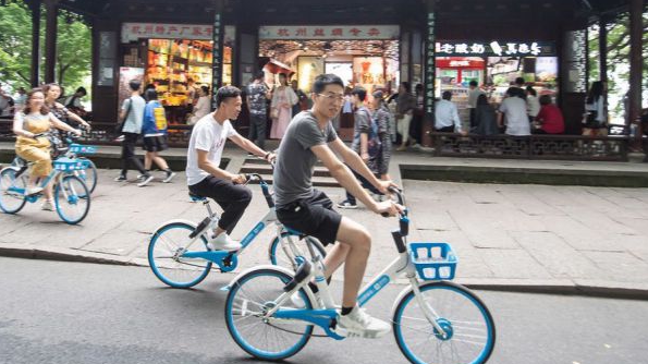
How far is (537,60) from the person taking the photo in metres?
15.1

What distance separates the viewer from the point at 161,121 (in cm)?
1065

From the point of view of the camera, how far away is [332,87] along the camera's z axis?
3643mm

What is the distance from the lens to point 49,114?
782cm

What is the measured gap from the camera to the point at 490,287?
5.47 meters

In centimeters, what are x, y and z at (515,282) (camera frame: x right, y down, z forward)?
(180, 95, 548)

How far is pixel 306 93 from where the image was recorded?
16499 millimetres

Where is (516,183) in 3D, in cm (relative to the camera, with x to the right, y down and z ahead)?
(380, 3, 1151)

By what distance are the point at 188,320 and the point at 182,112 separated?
13.0 meters

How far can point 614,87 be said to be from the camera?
26416 millimetres

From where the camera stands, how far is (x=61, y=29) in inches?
935

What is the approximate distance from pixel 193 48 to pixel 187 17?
2.86 ft

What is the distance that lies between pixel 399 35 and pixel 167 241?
11.6 m

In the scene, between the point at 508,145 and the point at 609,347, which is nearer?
the point at 609,347

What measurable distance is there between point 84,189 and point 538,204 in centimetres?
690

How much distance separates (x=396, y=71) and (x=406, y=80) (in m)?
0.47

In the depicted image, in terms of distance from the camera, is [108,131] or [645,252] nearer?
[645,252]

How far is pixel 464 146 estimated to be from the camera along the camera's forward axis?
13.0 m

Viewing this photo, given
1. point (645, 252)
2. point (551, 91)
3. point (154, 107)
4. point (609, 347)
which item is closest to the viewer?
point (609, 347)

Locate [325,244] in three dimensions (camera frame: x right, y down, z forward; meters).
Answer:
(0.01, 0.41, 3.85)

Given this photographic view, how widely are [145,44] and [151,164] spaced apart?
5701mm

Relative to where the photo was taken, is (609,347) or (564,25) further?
(564,25)

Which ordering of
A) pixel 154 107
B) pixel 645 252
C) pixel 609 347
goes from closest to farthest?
pixel 609 347 < pixel 645 252 < pixel 154 107
